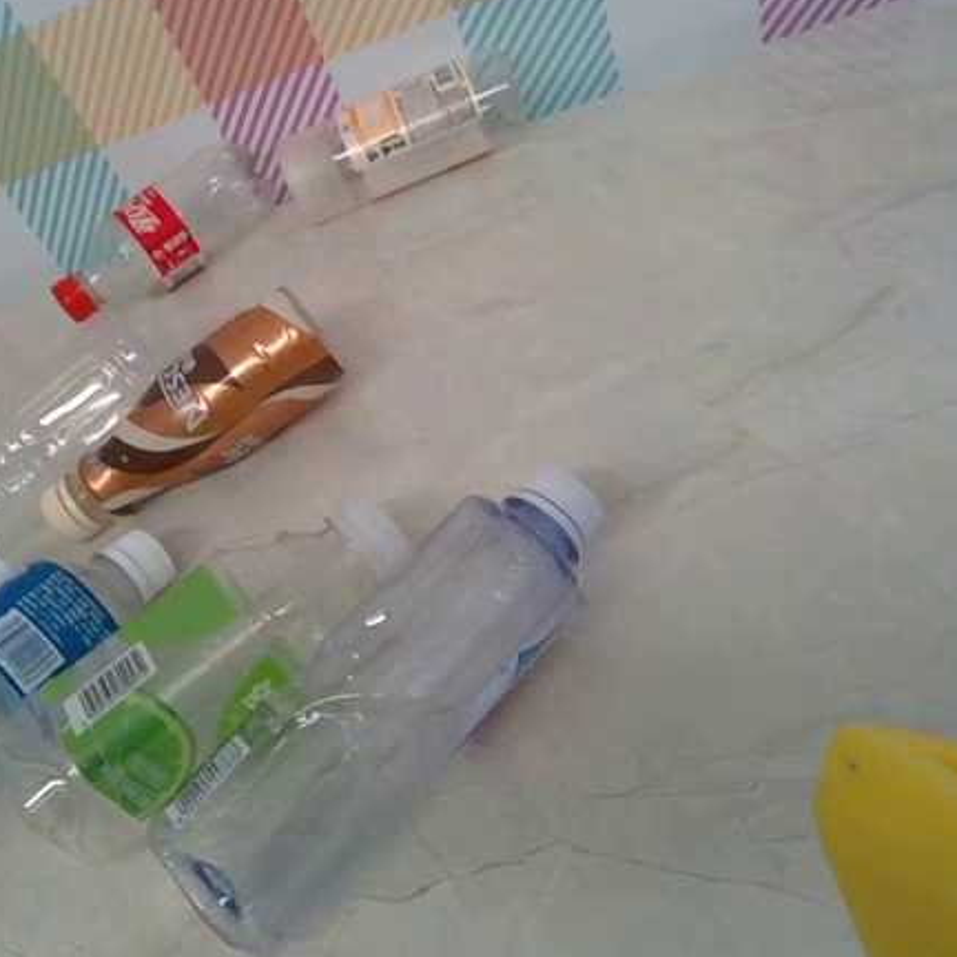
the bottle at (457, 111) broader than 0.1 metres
No

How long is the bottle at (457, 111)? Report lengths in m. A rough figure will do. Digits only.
0.15

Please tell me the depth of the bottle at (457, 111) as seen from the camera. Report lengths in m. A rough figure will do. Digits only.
0.52

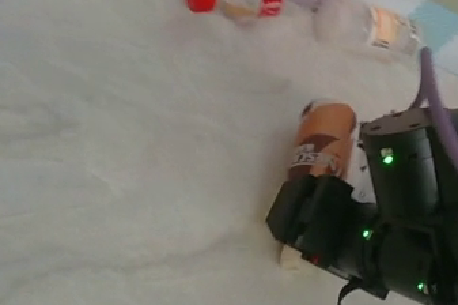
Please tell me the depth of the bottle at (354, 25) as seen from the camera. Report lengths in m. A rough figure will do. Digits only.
0.61

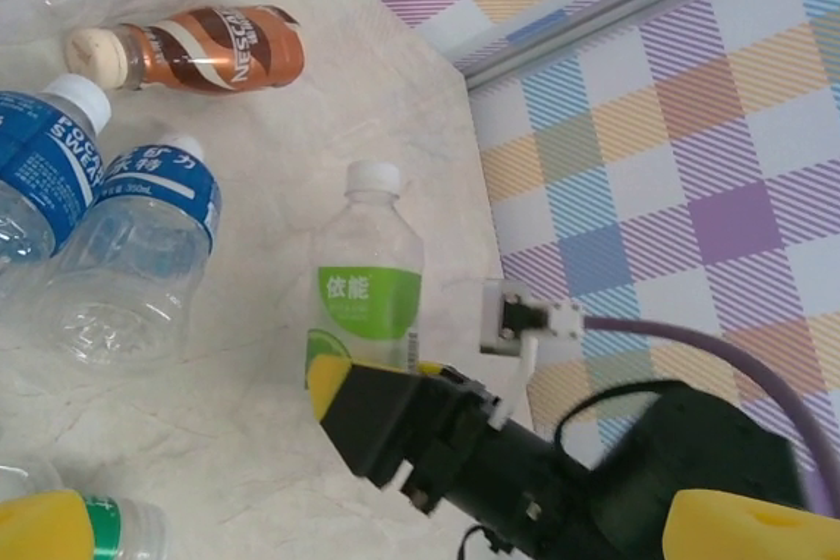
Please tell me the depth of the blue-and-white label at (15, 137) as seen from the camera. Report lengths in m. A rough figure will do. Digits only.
0.23

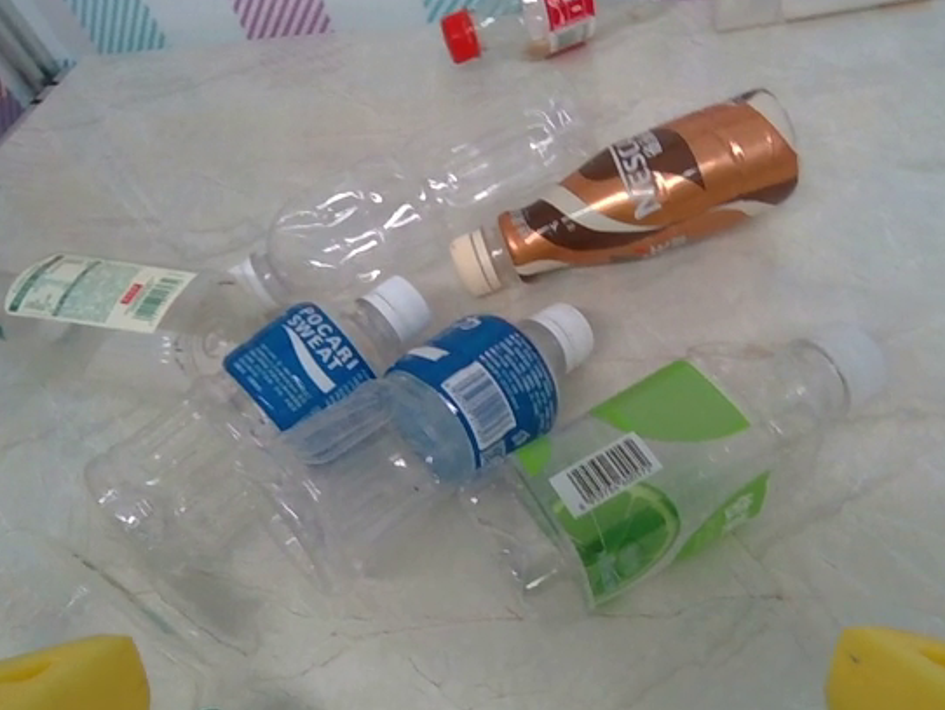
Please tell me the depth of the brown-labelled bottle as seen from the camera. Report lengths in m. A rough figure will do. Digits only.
0.31

